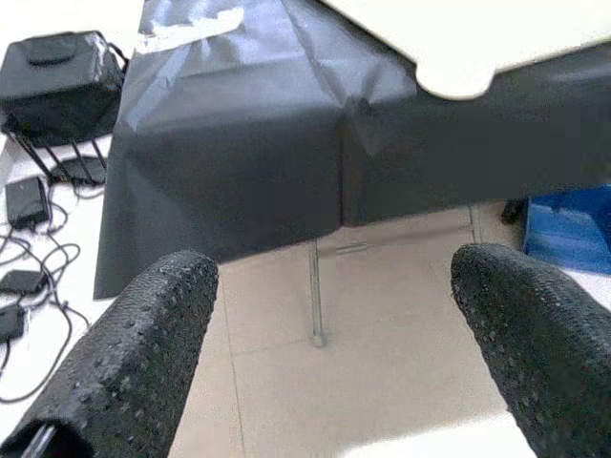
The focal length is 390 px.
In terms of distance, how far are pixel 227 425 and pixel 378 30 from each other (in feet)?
2.567

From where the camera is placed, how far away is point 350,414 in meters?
0.802

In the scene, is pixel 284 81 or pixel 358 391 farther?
pixel 358 391

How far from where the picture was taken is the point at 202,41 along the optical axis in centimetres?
36.6

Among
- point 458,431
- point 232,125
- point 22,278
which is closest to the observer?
point 232,125

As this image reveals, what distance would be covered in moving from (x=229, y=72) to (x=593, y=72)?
0.282 metres

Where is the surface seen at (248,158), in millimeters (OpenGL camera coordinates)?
(-44, 50, -282)

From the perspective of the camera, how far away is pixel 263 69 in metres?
0.328

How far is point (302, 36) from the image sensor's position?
1.204ft

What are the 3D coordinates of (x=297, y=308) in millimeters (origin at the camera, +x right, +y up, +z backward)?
(-27, -202, -958)

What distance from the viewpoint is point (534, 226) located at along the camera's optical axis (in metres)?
1.079

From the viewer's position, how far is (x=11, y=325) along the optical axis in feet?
3.011

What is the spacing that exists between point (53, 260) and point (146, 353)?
1.233 m

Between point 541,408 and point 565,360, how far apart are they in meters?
0.012

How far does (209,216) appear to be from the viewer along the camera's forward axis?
293 millimetres

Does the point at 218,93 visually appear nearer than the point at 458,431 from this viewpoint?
Yes

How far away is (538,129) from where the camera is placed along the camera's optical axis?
301 millimetres
